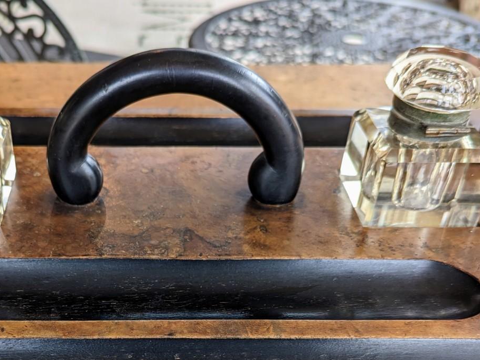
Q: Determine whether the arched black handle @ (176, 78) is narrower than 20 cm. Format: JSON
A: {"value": true}
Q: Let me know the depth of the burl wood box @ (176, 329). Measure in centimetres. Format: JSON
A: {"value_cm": 40.7}
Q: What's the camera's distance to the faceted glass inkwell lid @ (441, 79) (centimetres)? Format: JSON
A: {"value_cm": 45.9}
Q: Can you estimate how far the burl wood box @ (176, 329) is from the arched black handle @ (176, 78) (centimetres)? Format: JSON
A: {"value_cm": 11.8}
